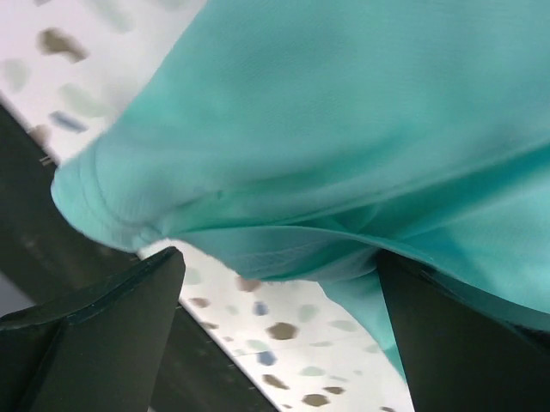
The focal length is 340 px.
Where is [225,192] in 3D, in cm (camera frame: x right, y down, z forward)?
(-2.3, -0.8, 13.8)

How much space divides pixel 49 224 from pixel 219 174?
0.126 metres

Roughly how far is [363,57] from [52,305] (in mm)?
116

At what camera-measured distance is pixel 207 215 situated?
0.472 feet

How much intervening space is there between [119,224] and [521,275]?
169mm

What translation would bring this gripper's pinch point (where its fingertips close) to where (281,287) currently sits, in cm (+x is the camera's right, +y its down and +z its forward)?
(0.1, 2.3, 3.1)

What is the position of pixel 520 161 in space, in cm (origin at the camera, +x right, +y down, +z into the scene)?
(8.5, -1.8, 11.9)

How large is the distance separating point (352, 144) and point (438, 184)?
0.121ft

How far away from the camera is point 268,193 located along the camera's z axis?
0.136m

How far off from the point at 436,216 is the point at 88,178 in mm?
144

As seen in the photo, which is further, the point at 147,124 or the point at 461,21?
the point at 147,124

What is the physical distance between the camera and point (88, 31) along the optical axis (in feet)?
0.424

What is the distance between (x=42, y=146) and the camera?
0.166m

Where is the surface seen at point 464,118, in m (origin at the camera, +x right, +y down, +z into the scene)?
(0.063, -0.032, 0.116)

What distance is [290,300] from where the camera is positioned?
0.603 feet

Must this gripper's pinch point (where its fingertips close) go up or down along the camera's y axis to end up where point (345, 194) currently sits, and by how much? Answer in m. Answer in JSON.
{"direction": "up", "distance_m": 0.024}

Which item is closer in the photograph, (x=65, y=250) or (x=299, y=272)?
(x=299, y=272)

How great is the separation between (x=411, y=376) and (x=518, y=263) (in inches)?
2.54

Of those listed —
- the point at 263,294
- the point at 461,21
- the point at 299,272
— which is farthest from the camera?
the point at 263,294

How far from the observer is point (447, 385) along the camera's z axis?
3.40 inches

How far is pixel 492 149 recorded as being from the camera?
0.121 meters

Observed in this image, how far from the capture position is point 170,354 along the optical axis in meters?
0.236

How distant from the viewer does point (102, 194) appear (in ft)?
0.469

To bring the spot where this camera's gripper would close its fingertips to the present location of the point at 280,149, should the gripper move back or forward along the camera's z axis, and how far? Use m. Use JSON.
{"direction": "back", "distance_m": 0.023}

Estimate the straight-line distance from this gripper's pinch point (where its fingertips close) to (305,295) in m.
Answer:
0.042

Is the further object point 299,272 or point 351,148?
point 299,272

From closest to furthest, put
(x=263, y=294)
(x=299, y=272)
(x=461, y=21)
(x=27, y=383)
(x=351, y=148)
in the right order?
(x=27, y=383) < (x=461, y=21) < (x=351, y=148) < (x=299, y=272) < (x=263, y=294)
